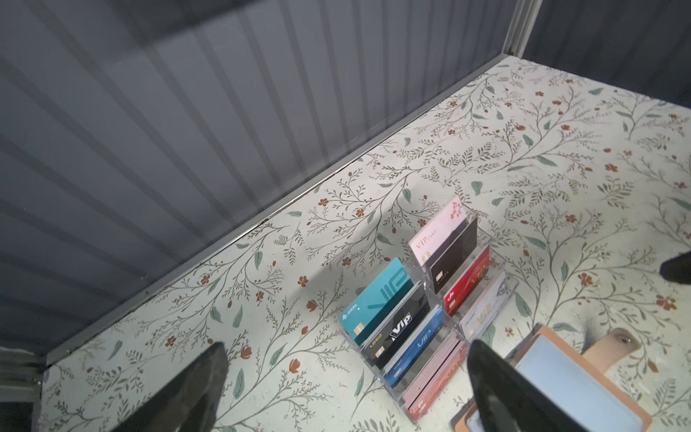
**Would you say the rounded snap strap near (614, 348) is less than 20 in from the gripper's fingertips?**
Yes

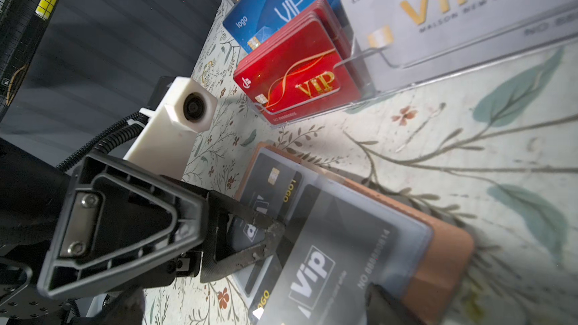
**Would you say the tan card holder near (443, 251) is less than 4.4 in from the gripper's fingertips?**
Yes

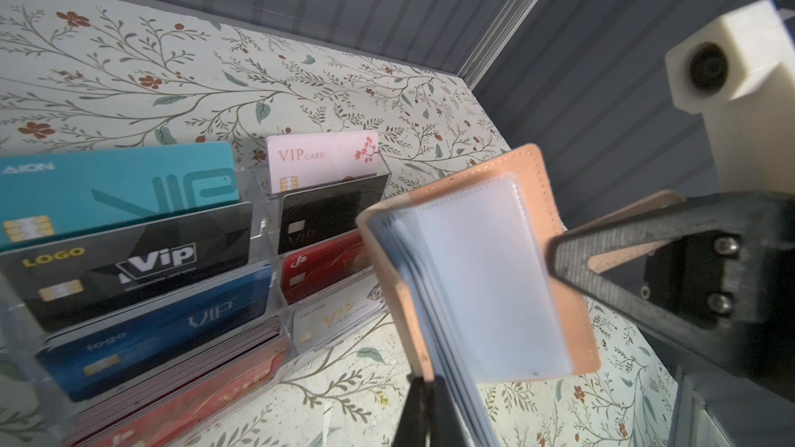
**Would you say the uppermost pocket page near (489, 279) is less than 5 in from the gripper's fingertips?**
Yes

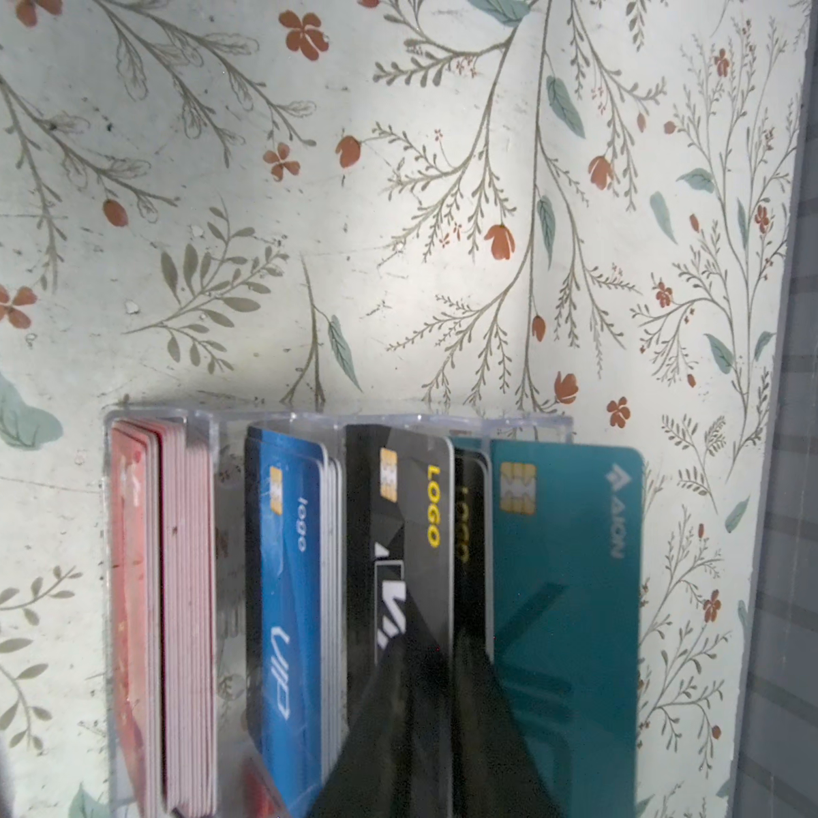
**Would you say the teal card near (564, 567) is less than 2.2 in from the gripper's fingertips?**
Yes

